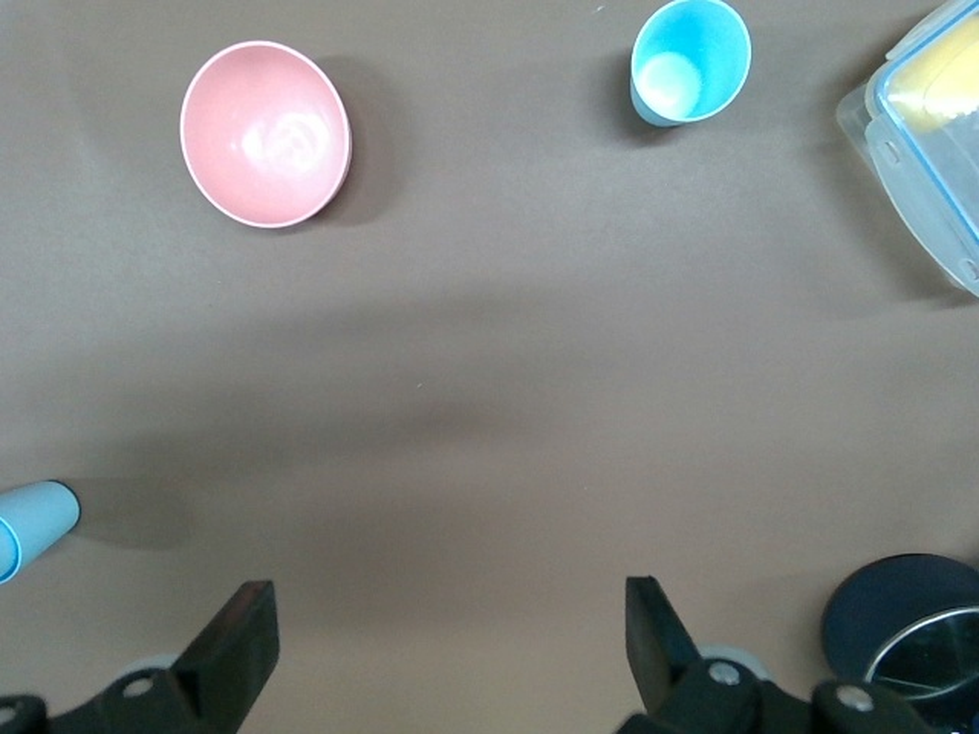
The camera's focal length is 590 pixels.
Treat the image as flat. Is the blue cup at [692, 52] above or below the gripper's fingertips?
In the image, the blue cup at [692, 52] is above the gripper's fingertips.
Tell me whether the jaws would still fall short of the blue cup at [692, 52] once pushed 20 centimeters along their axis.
Yes.
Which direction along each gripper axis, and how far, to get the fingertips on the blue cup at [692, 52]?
Go 6.5 inches right, 10.4 inches up and 12.3 inches forward.
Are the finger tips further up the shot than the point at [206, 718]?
Yes.
